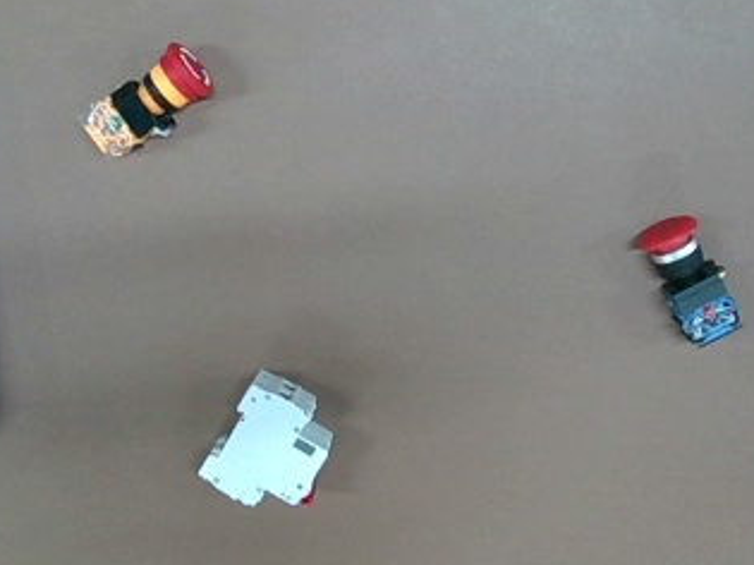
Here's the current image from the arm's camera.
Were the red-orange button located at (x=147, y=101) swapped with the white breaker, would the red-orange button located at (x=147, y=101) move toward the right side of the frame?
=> yes
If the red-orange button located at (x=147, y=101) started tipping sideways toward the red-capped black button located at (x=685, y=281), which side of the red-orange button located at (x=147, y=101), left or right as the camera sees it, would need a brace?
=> right
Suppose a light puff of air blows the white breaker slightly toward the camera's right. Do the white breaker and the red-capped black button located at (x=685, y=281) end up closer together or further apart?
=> closer together
